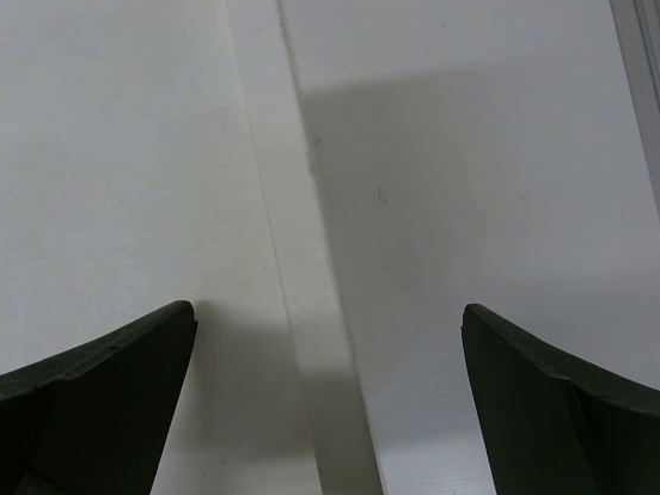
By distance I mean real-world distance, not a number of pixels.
The direct distance between the spot at pixel column 366, row 7 and the spot at pixel column 460, row 484 works out to 16.5in.
The direct distance between the spot at pixel column 598, row 243 and the spot at pixel column 268, row 307 works out to 13.5in.
The direct distance between the spot at pixel column 188, row 457 and the spot at pixel column 429, row 380 works out to 10.5in.
From the lens, the spot at pixel column 460, row 484 is about 14.4in away.
